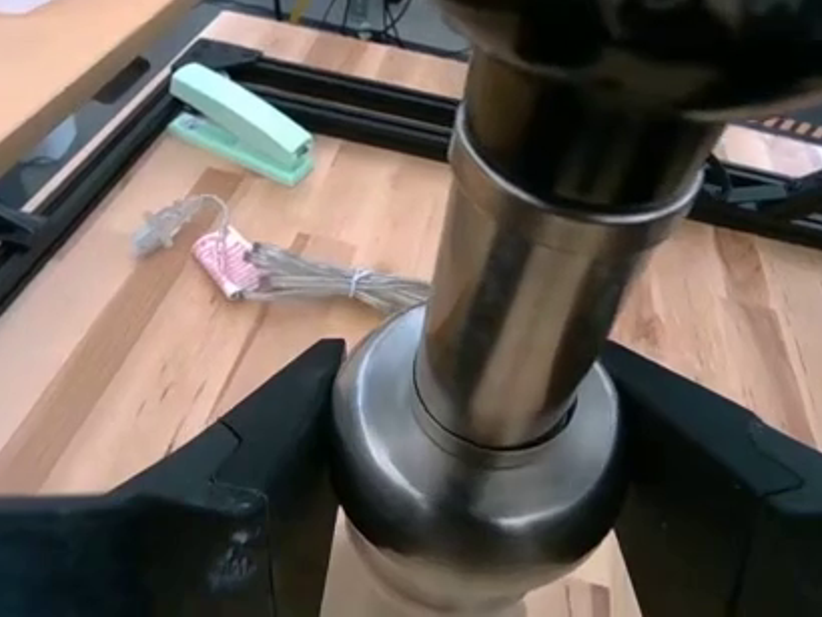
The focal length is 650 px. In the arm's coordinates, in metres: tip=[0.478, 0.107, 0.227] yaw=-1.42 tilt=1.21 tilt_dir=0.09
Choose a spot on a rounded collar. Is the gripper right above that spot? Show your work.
Rounded collar: at (468, 467)
Spot straight below the gripper: below the picture
Offset right in the picture ≈ -0.005 m
Offset up in the picture ≈ -0.027 m, ignoring height (the point only appears above the landing spot because of the viewpoint)
Picture right, in the arm's axes = (cos(yaw), sin(yaw)) = (cos(-1.42), sin(-1.42)) = (0.150, -0.989)
Picture up, in the arm's axes = (-sin(yaw), cos(yaw)) = (0.989, 0.150)
Move = offset right × picture right + offset up × picture up = -0.005 × (0.150, -0.989) + (-0.027) × (0.989, 0.150) = (-0.027, 0.001) m
Target = tip + move = (0.478, 0.107) + (-0.027, 0.001) = (0.451, 0.108) m
Length of the move = √((-0.027)² + 0.001²) = 0.027 m
Lined up (within 0.02 m)? 0.027 ≥ 0.02, so no
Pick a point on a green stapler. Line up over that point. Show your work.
Green stapler: at (243, 113)
Spot straight below the gripper: below the picture
Offset right in the picture ≈ -0.104 m
Offset up in the picture ≈ 0.317 m
Picture right, in the arm's axes = (cos(yaw), sin(yaw)) = (cos(-1.42), sin(-1.42)) = (0.150, -0.989)
Picture up, in the arm's axes = (-sin(yaw), cos(yaw)) = (0.989, 0.150)
Move = offset right × picture right + offset up × picture up = -0.104 × (0.150, -0.989) + 0.317 × (0.989, 0.150) = (0.298, 0.150) m
Target = tip + move = (0.478, 0.107) + (0.298, 0.150) = (0.776, 0.257) m
Length of the move = √(0.298² + 0.150²) = 0.334 m
Lined up before moving (within 0.02 m)? 0.334 ≥ 0.02, so no
